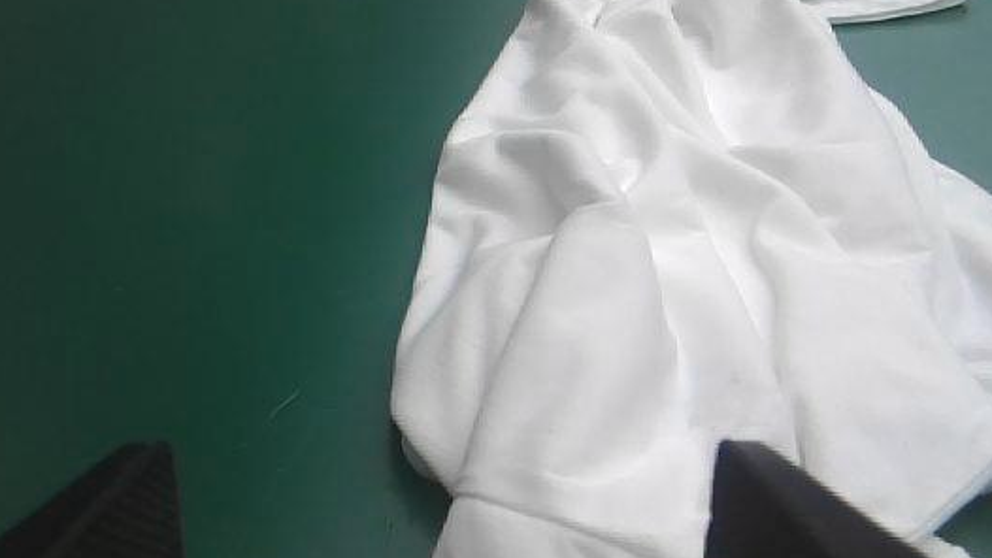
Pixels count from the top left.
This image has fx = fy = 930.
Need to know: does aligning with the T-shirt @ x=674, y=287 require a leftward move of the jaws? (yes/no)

No.

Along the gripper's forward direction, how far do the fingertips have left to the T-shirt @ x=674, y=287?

Approximately 184 mm.

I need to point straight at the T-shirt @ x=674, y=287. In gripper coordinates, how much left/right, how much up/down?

81 mm right, 45 mm down.

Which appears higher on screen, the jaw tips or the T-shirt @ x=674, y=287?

The T-shirt @ x=674, y=287.

